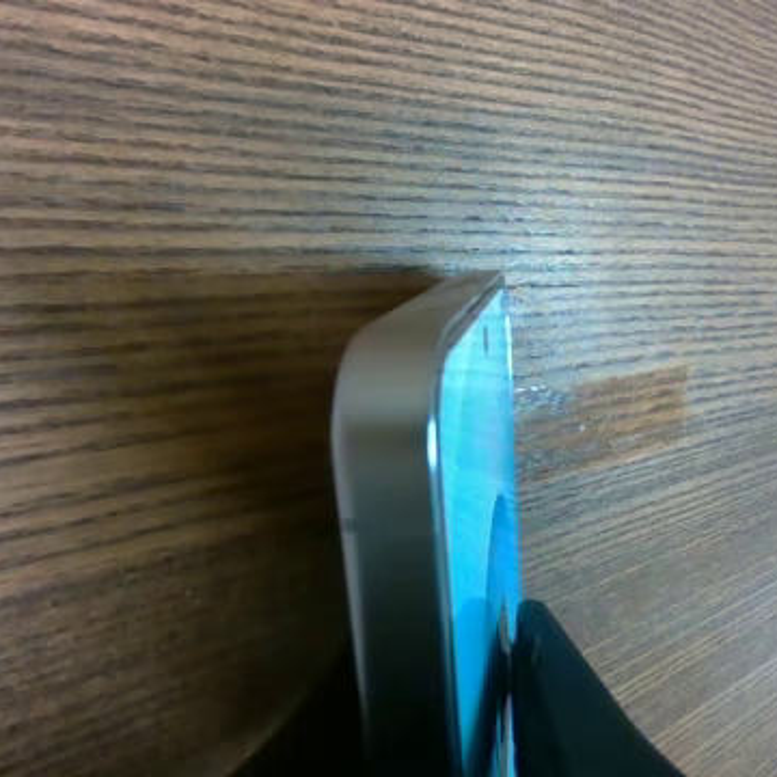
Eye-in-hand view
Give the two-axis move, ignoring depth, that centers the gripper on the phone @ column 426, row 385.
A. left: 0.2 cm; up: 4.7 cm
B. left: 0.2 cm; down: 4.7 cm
A

